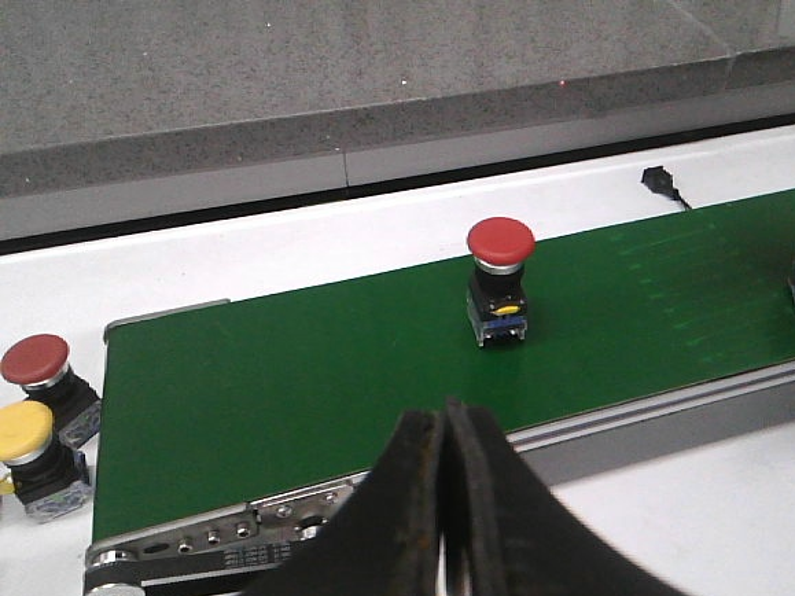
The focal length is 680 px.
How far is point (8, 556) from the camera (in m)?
0.399
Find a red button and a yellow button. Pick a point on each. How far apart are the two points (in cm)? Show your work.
Red button: pixel (499, 241), depth ~ 37.2 cm
Yellow button: pixel (25, 422), depth ~ 37.8 cm
Difference in the image plane ~ 28.0 cm
Depth difference = 37.8 - 37.2 = 0.6 cm
Straight-line distance = sqrt(difference in the image plane**2 + depth difference**2) = sqrt(28.0**2 + 0.6**2) = 28.0 cm
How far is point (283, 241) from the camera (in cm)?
60.0
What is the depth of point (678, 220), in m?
0.510
